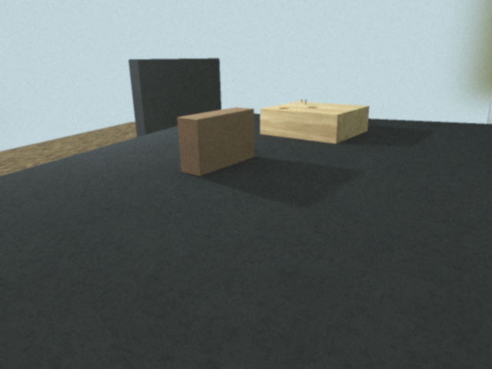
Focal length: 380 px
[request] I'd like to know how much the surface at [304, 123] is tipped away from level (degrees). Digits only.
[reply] 90
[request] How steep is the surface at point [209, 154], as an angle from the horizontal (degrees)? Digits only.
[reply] 90
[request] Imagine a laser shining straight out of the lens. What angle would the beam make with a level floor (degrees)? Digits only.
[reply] 18
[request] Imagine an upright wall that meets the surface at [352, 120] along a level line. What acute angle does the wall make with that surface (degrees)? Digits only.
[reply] 0
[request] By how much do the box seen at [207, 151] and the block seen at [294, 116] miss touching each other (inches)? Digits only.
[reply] 6.9
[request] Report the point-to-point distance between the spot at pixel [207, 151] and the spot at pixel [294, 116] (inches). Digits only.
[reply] 11.5
